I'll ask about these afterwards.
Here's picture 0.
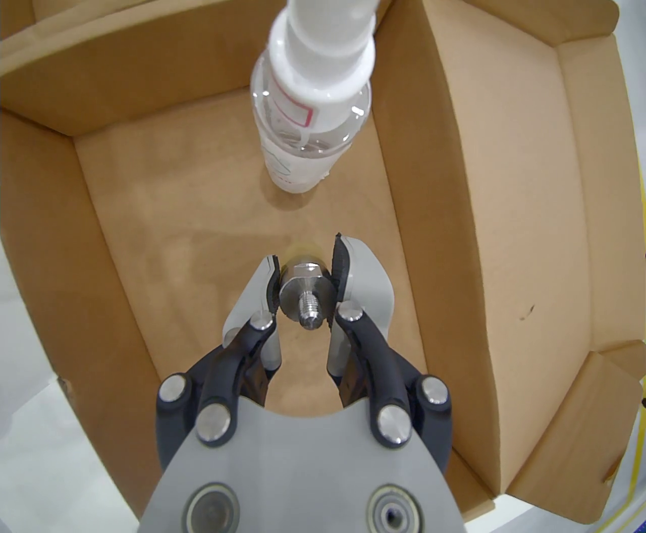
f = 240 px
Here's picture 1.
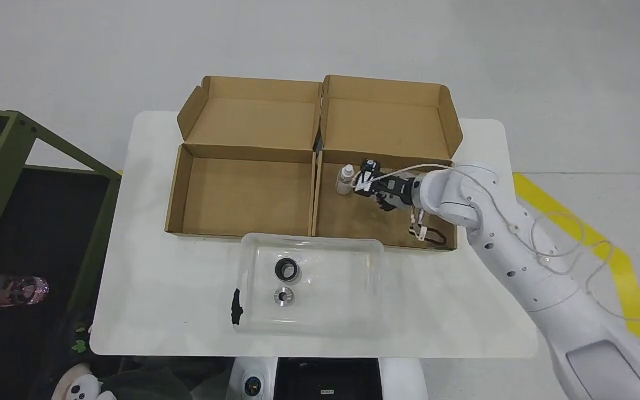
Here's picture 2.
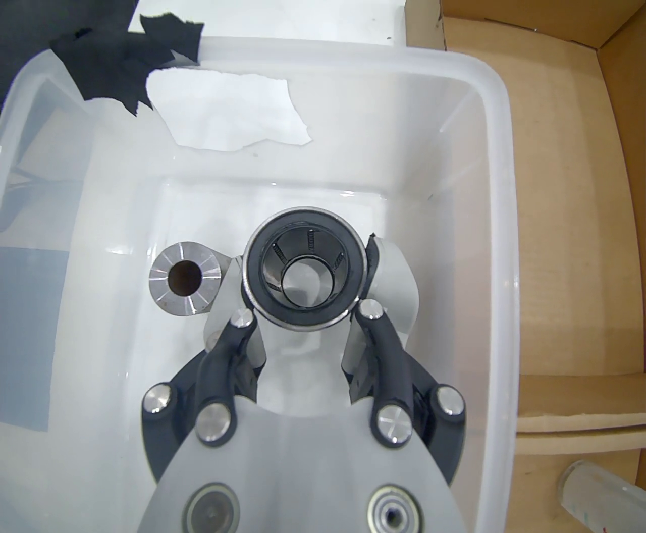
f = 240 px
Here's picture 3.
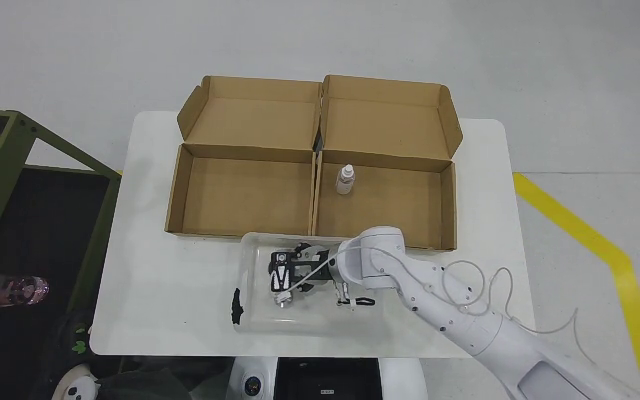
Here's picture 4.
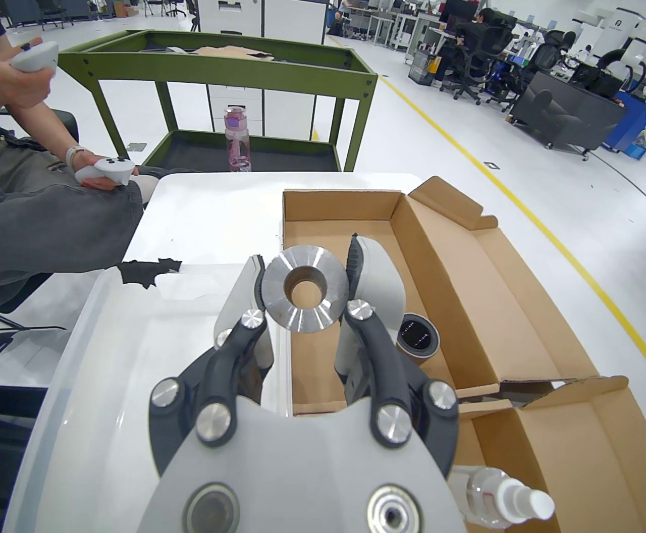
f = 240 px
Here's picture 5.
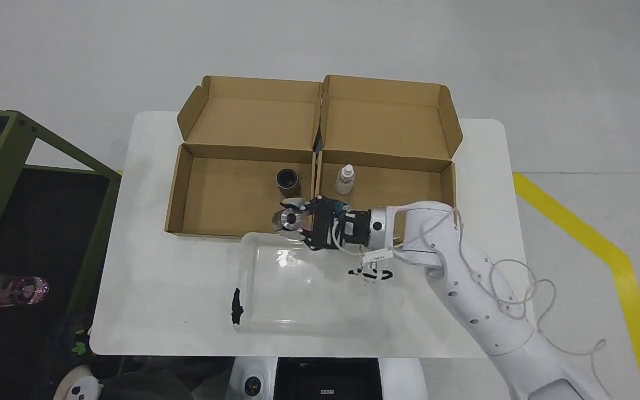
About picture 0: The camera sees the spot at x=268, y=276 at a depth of 4 inches.
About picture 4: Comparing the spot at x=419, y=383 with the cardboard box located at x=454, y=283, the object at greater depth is the cardboard box located at x=454, y=283.
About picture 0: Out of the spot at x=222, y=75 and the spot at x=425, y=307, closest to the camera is the spot at x=222, y=75.
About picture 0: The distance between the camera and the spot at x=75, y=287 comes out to 5 inches.
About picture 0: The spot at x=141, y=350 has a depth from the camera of 7 inches.
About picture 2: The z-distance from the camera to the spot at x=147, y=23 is 3 inches.
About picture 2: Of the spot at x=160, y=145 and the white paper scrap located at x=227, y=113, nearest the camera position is the white paper scrap located at x=227, y=113.
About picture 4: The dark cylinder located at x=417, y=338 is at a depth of 11 inches.
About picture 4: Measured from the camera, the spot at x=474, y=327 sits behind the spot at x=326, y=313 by 6 inches.
